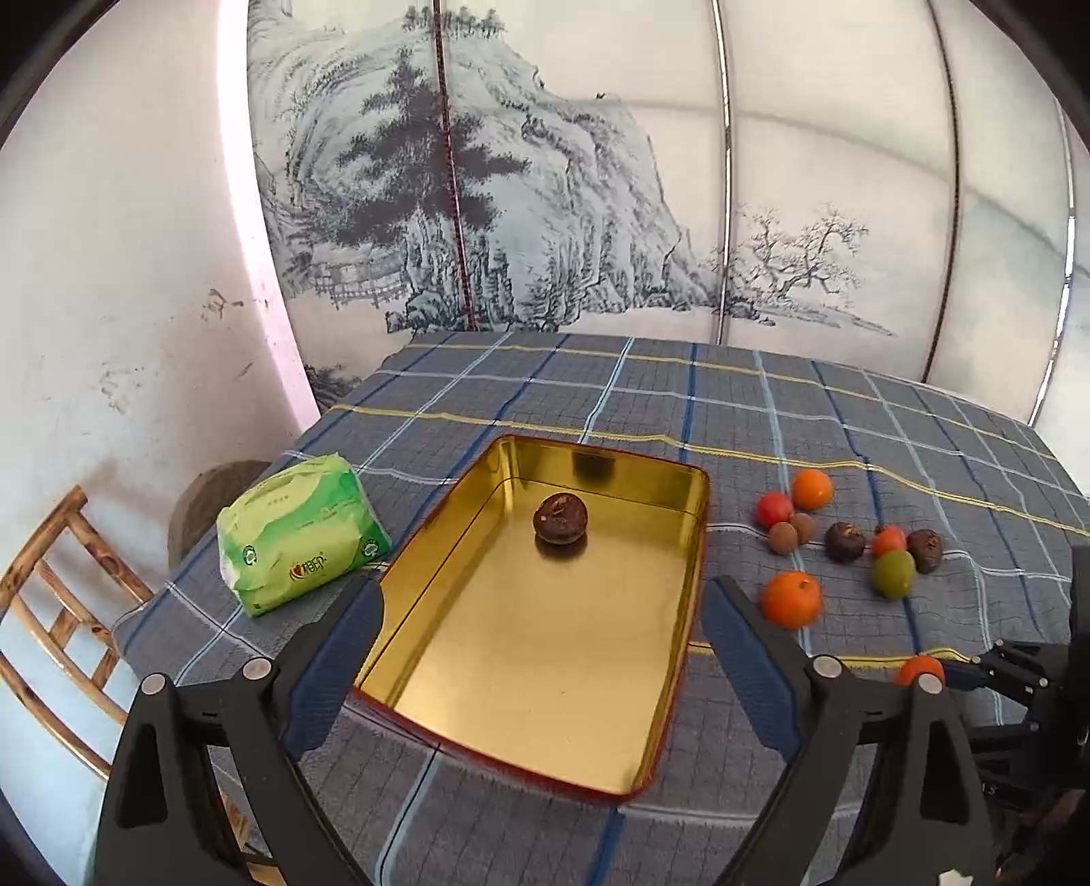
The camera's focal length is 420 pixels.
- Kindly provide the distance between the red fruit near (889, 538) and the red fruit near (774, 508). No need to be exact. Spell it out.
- eleven centimetres
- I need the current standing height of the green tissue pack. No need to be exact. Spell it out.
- seven centimetres
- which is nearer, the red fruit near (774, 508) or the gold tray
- the gold tray
